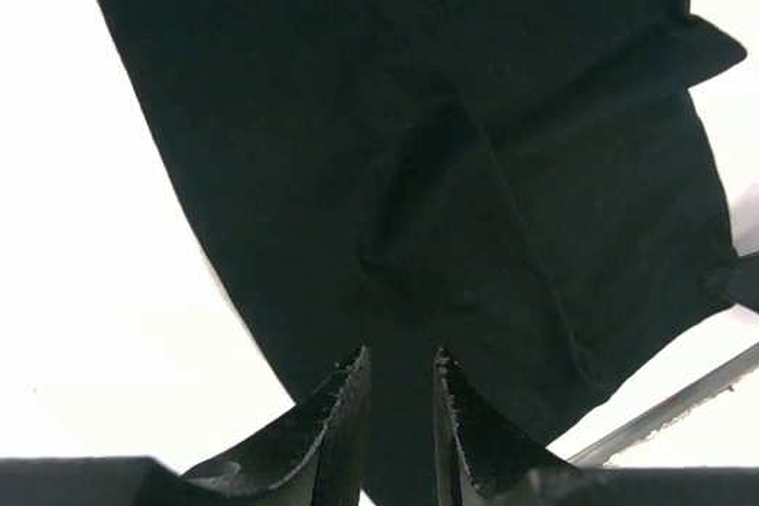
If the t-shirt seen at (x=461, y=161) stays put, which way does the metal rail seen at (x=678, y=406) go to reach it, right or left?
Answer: left
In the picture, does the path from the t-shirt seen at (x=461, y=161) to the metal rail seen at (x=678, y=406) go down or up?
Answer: down
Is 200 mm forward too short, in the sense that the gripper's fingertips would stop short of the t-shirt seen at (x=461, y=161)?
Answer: no
